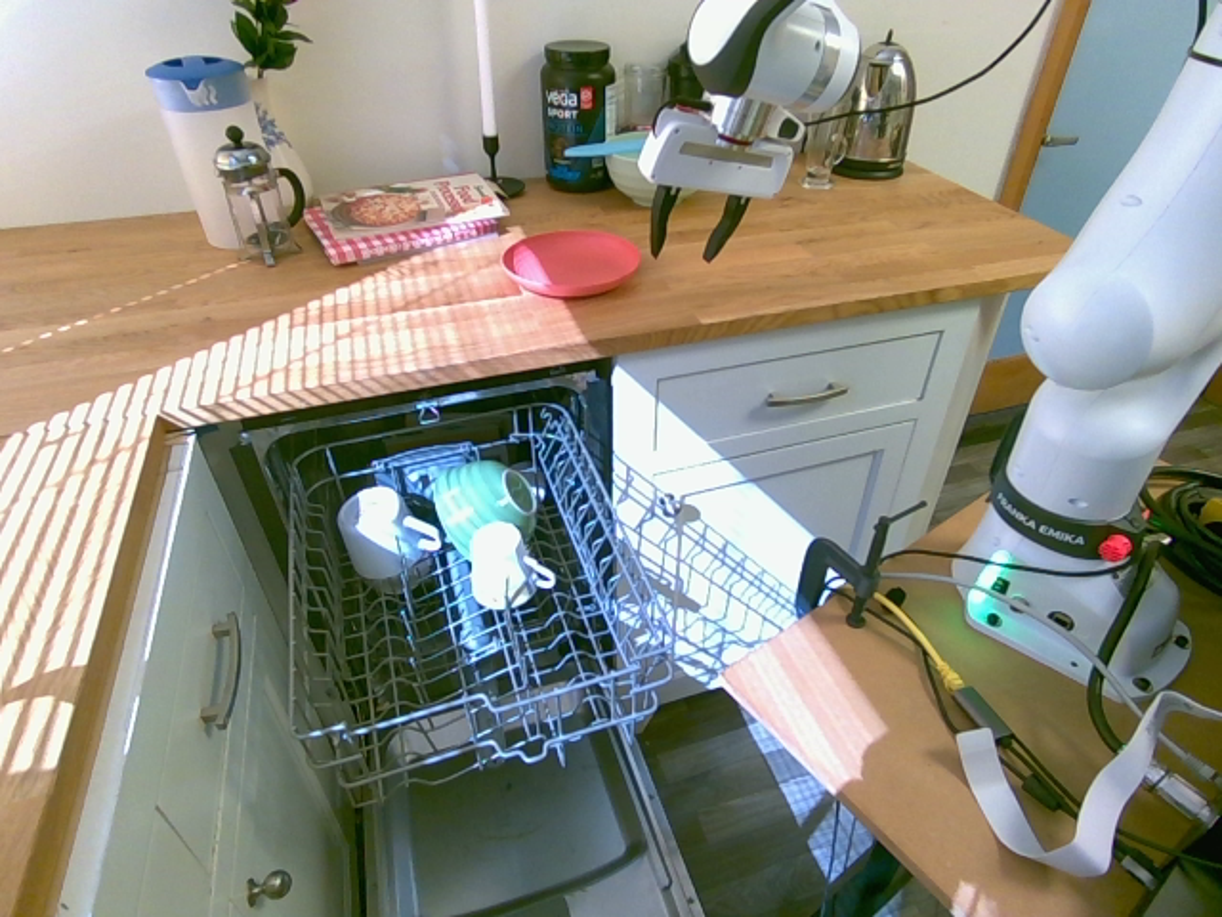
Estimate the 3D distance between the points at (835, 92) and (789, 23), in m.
0.090
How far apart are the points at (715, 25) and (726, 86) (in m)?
0.055
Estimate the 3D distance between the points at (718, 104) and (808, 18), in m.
0.148
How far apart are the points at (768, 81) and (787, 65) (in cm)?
2.1
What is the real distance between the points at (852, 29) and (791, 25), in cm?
7.7
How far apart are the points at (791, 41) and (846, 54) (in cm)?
6.7
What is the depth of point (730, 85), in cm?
71.8
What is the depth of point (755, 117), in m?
0.834
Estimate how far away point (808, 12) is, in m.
0.704
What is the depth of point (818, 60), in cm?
71.6
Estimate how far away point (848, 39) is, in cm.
72.2
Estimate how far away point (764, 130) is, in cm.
85.5
